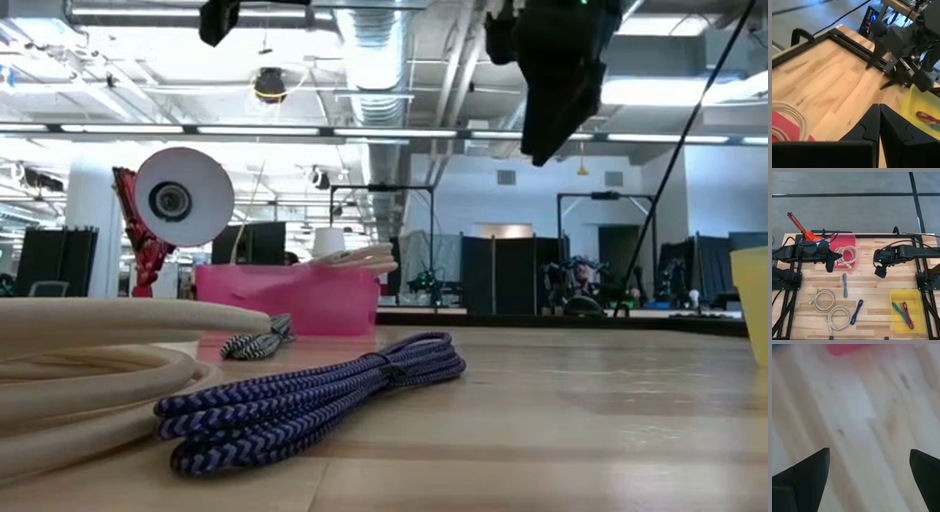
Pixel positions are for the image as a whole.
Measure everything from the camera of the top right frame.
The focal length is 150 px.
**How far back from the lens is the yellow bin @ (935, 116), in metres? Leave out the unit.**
0.599

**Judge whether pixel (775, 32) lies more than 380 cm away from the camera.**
No

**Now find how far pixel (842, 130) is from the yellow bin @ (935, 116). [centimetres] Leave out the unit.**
39.8

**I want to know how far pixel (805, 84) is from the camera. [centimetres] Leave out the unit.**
50.6

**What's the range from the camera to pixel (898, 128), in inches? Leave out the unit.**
2.7

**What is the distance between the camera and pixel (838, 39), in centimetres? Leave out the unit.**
72.8

